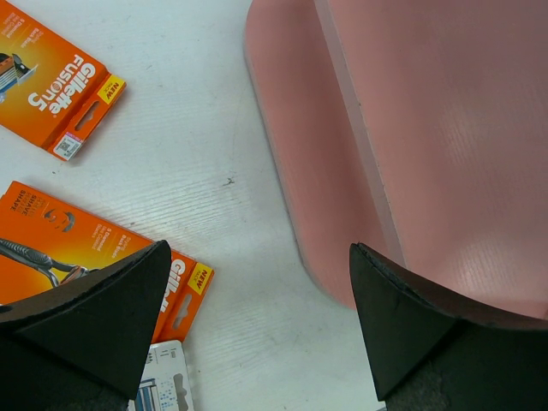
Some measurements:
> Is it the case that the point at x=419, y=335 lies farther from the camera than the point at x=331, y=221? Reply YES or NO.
NO.
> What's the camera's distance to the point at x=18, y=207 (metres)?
0.292
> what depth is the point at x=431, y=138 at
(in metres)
0.204
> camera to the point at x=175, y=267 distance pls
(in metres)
0.315
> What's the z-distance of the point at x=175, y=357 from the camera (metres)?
0.301
